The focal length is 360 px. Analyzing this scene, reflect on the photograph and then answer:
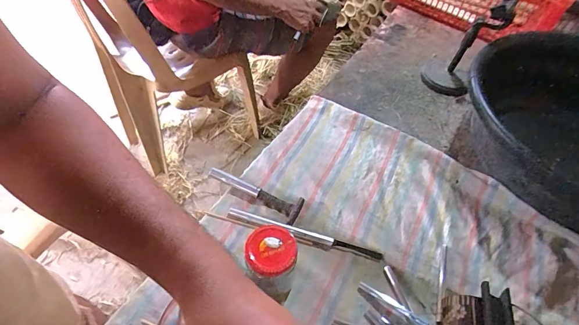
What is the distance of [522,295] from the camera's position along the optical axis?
1.644 ft

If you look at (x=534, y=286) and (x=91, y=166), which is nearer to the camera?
(x=91, y=166)

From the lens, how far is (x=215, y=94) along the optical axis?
4.839 ft

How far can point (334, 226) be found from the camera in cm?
56.3

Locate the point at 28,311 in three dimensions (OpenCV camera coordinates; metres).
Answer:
(-0.364, 0.208, 0.499)

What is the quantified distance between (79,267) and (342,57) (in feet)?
4.359

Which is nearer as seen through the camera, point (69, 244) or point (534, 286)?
point (534, 286)

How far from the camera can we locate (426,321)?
46.8 centimetres

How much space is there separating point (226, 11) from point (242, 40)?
0.364 feet

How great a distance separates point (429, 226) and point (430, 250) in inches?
1.69

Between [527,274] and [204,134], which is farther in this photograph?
[204,134]

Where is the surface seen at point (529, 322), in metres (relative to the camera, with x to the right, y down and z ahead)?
(0.318, 0.212, 0.473)

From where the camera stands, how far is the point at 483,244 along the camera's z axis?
1.817 feet

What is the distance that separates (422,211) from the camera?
589 millimetres

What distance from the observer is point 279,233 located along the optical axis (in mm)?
455

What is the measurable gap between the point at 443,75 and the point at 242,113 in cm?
85.6

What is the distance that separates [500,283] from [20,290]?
0.674 meters

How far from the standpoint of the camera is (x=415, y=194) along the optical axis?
0.609 m

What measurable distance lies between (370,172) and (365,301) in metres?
0.234

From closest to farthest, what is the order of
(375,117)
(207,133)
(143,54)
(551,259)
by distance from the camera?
(551,259) → (375,117) → (143,54) → (207,133)

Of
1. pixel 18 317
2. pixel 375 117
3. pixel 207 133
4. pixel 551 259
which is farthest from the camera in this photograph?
pixel 207 133

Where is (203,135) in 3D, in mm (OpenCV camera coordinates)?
(-343, -107, 1421)

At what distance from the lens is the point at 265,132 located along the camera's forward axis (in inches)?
53.53
